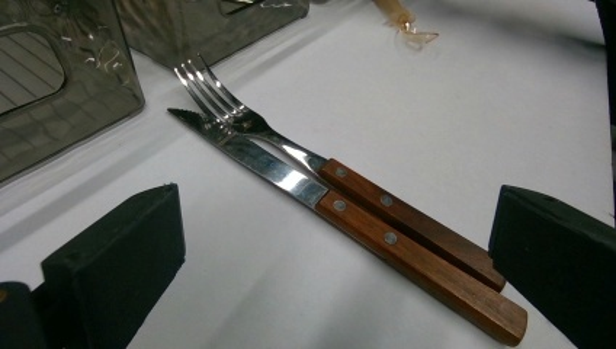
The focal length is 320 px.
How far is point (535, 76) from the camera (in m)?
0.28
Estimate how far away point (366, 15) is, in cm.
31.1
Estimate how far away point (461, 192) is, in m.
0.18
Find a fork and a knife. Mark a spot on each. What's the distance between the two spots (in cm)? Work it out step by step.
Fork: pixel (218, 105), depth: about 19.5 cm
Knife: pixel (481, 306), depth: about 12.7 cm
Difference across the image: about 15.8 cm
Depth difference = 19.5 - 12.7 = 6.8 cm
Distance = sqrt(difference across the image^2 + depth difference^2) = sqrt(15.8^2 + 6.8^2) = 17.2 cm
